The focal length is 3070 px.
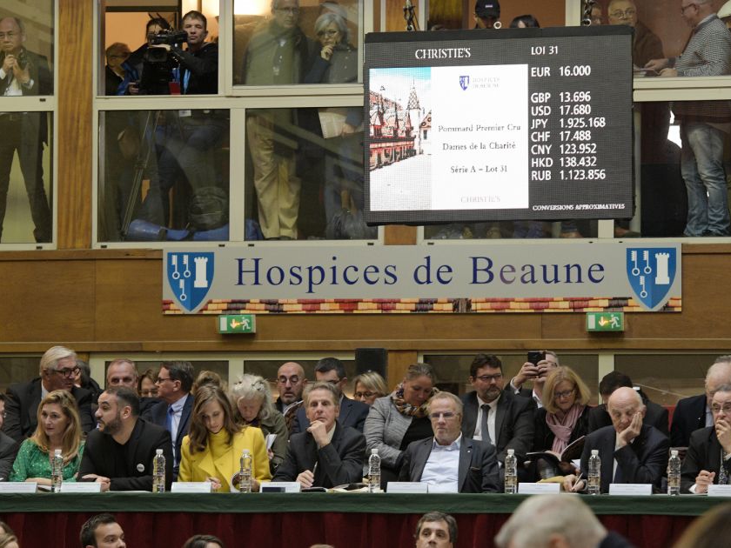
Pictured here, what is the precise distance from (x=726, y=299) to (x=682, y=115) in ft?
5.08

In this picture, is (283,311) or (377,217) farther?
(283,311)

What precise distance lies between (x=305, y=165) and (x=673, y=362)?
3381 millimetres

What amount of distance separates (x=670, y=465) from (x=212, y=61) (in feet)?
30.8

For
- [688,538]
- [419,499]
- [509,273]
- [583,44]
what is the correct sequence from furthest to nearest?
[509,273]
[583,44]
[419,499]
[688,538]

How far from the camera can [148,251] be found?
23767 mm

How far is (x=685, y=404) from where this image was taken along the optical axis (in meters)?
17.8

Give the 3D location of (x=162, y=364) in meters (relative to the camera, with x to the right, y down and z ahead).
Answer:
(-1.41, 0.63, 21.39)

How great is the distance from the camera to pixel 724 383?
17.0 metres

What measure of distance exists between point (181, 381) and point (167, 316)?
4.45 meters

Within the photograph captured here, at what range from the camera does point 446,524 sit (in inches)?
562

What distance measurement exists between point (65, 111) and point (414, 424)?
23.1ft

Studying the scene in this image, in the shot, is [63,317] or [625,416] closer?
[625,416]

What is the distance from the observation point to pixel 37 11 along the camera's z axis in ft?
80.4

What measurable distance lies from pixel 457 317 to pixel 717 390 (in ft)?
22.5

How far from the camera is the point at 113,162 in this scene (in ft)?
79.9

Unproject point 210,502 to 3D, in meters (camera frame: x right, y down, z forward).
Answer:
(-0.80, 1.18, 15.86)

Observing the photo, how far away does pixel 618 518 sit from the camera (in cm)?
1529

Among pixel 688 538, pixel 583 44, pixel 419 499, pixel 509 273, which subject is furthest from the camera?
pixel 509 273

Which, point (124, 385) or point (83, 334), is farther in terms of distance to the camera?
point (83, 334)

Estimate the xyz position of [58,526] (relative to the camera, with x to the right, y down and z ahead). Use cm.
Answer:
(-159, 131, 1591)

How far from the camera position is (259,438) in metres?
16.9

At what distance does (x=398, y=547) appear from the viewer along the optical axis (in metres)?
15.6
